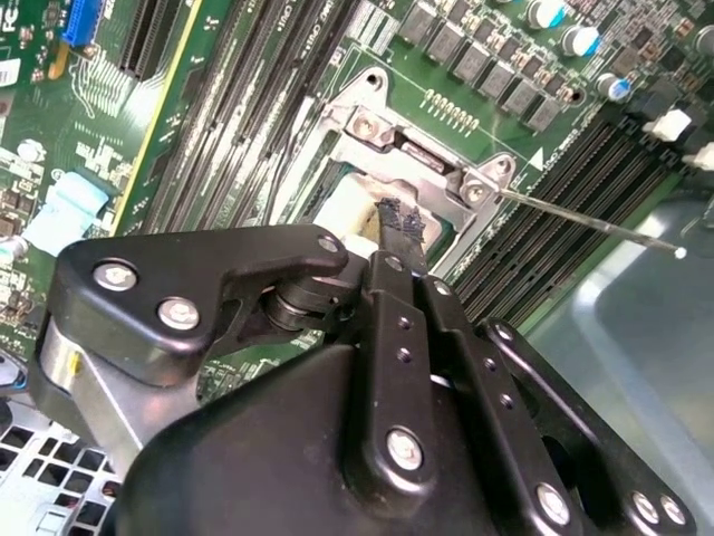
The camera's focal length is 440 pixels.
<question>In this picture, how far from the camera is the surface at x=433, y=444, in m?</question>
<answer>0.066 m</answer>
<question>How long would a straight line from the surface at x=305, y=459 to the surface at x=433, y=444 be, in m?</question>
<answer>0.019 m</answer>
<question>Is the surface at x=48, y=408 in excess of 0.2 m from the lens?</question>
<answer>no</answer>
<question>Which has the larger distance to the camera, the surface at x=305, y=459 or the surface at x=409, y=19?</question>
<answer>the surface at x=409, y=19</answer>
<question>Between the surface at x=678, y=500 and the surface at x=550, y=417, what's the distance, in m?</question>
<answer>0.027 m</answer>
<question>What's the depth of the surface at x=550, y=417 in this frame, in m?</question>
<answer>0.102 m</answer>
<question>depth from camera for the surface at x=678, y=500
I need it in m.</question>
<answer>0.086 m</answer>
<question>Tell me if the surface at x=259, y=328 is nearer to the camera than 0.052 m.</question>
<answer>no</answer>
